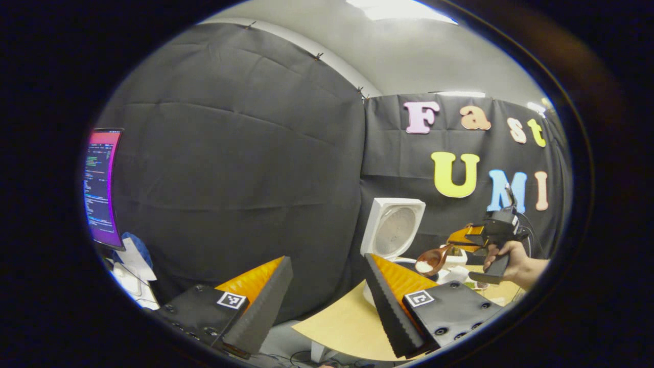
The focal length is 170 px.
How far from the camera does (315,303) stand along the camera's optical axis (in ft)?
2.784

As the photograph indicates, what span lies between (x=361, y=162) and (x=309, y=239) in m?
0.727

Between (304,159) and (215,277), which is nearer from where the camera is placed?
(215,277)

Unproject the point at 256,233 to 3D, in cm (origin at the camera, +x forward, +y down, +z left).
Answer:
(59.6, 22.2, 29.2)

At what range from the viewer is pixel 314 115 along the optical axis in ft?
2.761

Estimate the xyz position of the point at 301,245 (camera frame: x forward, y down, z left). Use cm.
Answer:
(79.5, 35.0, 13.6)

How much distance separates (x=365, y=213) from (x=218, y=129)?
101.4cm

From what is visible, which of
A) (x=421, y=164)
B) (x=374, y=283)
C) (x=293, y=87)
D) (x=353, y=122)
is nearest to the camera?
(x=374, y=283)

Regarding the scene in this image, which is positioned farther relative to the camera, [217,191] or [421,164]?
[421,164]

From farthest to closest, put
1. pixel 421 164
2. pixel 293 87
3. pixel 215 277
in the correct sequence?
pixel 421 164, pixel 293 87, pixel 215 277

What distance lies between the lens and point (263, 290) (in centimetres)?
8.2

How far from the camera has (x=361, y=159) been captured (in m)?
1.210

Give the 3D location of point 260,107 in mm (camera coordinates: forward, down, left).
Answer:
(561, -371, 279)

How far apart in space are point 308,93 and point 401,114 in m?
0.766

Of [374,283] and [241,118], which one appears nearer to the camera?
[374,283]

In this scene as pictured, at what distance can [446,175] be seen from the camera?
2.724 ft

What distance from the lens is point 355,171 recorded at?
1.135 meters

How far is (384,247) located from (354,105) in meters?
1.191

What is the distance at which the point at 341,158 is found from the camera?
1.024m

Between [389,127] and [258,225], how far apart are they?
1178 mm

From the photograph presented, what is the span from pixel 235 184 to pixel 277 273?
0.515 meters

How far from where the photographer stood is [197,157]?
0.401 meters

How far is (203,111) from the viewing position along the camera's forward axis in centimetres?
38.1
